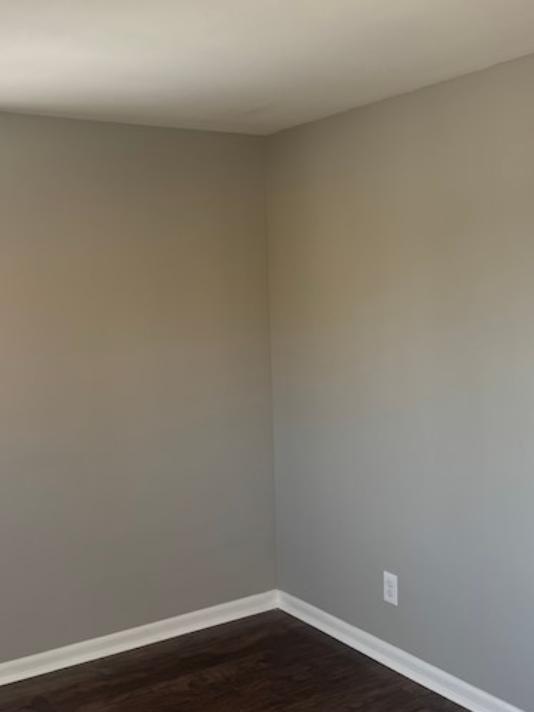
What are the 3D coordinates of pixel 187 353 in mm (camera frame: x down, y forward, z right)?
(-14, 3940, -361)

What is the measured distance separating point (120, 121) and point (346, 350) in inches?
54.0

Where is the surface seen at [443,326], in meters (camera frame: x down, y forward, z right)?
(-0.11, 3.25, 0.66)

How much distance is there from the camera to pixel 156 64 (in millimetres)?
2791

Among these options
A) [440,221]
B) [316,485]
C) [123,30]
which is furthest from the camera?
[316,485]

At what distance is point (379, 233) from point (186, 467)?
54.0 inches

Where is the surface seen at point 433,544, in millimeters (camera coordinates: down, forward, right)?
(728, 3380, 642)

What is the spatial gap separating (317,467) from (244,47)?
1988 millimetres

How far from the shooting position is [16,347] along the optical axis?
3.49m

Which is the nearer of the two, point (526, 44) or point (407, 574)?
point (526, 44)

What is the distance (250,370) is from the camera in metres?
4.14

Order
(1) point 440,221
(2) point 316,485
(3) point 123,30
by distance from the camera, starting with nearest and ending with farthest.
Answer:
1. (3) point 123,30
2. (1) point 440,221
3. (2) point 316,485

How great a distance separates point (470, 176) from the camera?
309 cm

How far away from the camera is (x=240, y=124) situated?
3.83m

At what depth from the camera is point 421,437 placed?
133 inches

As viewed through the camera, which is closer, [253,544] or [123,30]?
[123,30]

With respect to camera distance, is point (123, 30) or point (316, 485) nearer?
point (123, 30)

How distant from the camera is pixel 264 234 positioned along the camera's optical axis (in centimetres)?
415

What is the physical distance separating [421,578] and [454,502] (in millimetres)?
385

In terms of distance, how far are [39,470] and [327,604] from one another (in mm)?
1444

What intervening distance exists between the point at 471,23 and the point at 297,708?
8.11 ft

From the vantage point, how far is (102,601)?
12.4ft

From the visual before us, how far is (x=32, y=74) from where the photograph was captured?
9.42 feet
